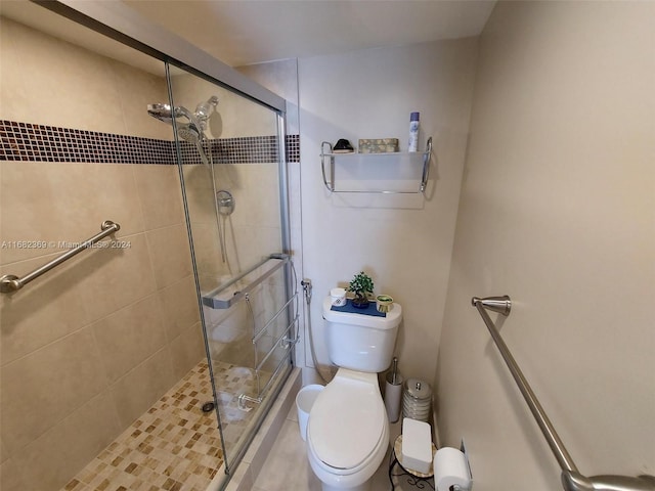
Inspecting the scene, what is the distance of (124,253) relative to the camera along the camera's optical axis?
1.54 m

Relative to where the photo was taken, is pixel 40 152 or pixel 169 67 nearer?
pixel 169 67

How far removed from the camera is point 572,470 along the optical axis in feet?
1.21

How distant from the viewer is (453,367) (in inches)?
49.1

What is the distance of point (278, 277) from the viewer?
1729 millimetres

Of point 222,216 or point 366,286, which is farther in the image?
point 366,286

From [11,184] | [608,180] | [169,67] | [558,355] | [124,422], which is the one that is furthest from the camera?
[124,422]

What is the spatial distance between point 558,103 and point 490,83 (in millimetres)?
586

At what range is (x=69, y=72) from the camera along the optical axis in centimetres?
123

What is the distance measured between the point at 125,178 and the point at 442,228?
1863mm

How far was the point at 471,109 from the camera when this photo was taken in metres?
1.28

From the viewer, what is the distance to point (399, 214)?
150 centimetres

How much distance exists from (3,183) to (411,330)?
2.11 m

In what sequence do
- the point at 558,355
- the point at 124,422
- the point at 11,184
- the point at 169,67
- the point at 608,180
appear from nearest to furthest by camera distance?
the point at 608,180 < the point at 558,355 < the point at 169,67 < the point at 11,184 < the point at 124,422

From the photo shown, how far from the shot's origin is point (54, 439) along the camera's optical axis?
126 cm

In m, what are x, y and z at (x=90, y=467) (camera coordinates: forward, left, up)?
(1.41, 1.29, -1.22)

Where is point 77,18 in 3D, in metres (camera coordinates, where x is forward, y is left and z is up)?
(0.70, 0.68, 0.61)

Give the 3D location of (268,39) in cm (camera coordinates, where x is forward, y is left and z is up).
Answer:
(126, 29, 101)

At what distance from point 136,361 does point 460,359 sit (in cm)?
189

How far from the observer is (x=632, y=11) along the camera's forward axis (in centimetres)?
39

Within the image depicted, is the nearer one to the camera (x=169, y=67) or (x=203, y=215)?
(x=169, y=67)

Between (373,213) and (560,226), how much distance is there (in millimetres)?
1032

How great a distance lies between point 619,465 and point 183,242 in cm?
220
